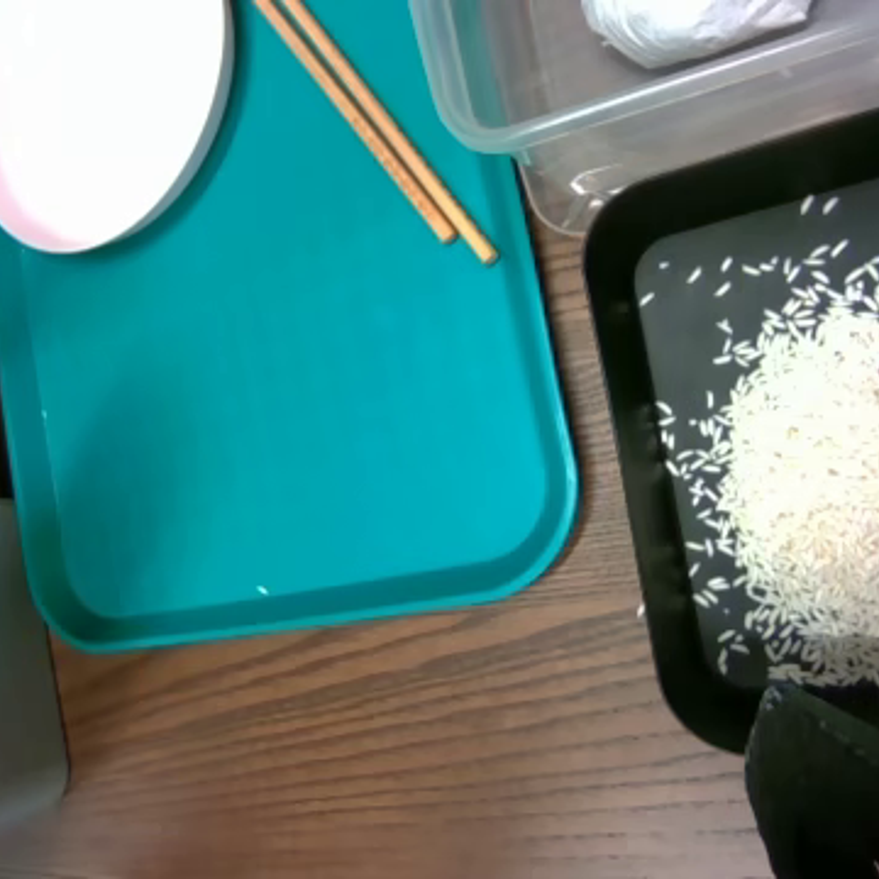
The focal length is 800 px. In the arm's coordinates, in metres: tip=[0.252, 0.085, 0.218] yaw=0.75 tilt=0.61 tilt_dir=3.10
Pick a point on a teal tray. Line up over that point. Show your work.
Teal tray: pixel (289, 428)
Going straight down, the gripper lands at: (631, 531)
Gap right in the image ≈ -0.155 m
Gap up in the image ≈ 0.036 m
Image right, in the arm's axes = (cos(yaw), sin(yaw)) = (cos(0.75), sin(0.75)) = (0.732, 0.682)
Image up, in the arm's axes = (-sin(yaw), cos(yaw)) = (-0.682, 0.732)
Move = gap right * image right + gap up * image up = -0.155 * (0.732, 0.682) + 0.036 * (-0.682, 0.732) = (-0.138, -0.079) m
Target = tip + move = (0.252, 0.085) + (-0.138, -0.079) = (0.114, 0.006) m
Length of the move = sqrt((-0.138)^2 + (-0.079)^2) = 0.159 m
Already lined up (within 0.02 m)? 0.159 >= 0.02, so no
